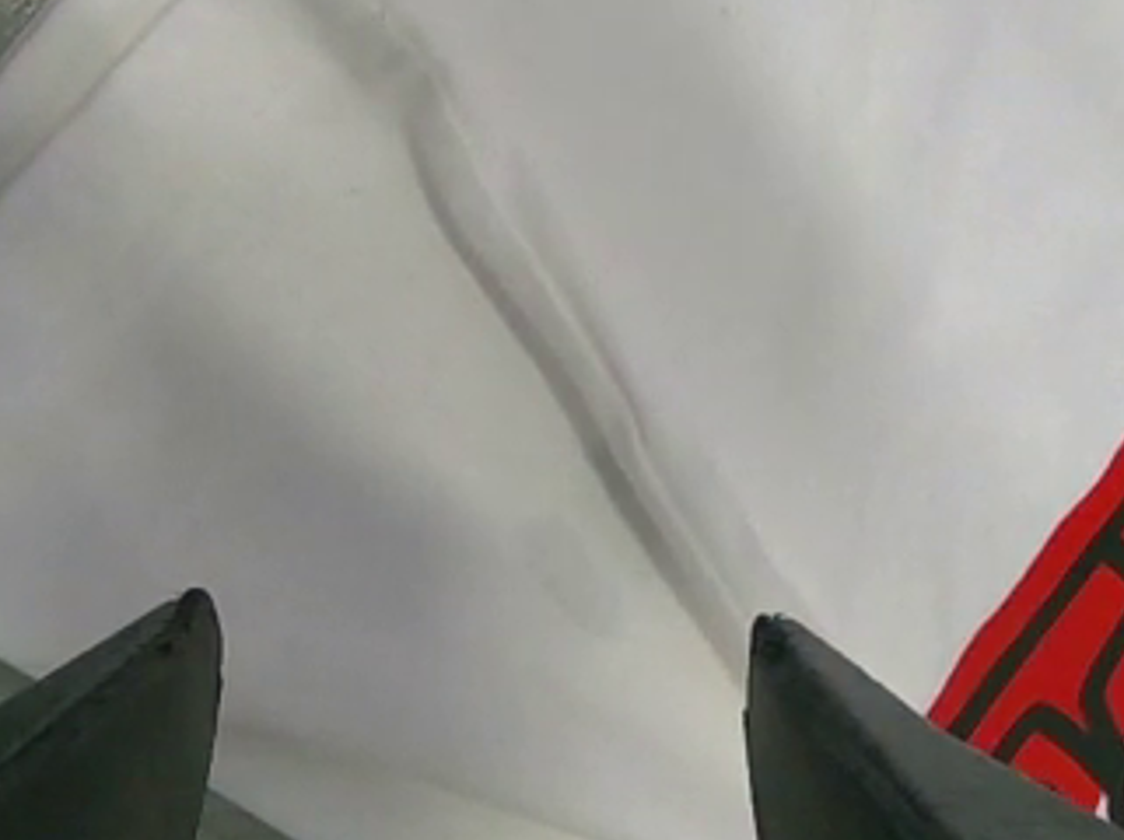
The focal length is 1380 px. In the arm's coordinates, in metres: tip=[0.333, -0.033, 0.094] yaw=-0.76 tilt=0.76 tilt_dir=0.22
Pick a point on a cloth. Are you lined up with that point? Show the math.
Cloth: at (1024, 117)
Going straight down, the gripper lands at: (263, 462)
Offset right in the image ~ 0.151 m
Offset up in the image ~ 0.053 m
Image right, in the arm's axes = (cos(yaw), sin(yaw)) = (cos(-0.76), sin(-0.76)) = (0.725, -0.689)
Image up, in the arm's axes = (-sin(yaw), cos(yaw)) = (0.689, 0.725)
Move = offset right * image right + offset up * image up = 0.151 * (0.725, -0.689) + 0.053 * (0.689, 0.725) = (0.146, -0.066) m
New position = tip + move = (0.333, -0.033) + (0.146, -0.066) = (0.479, -0.099) m
Length of the move = sqrt(0.146**2 + (-0.066)**2) = 0.160 m
Lined up (within 0.02 m)? 0.160 >= 0.02, so no
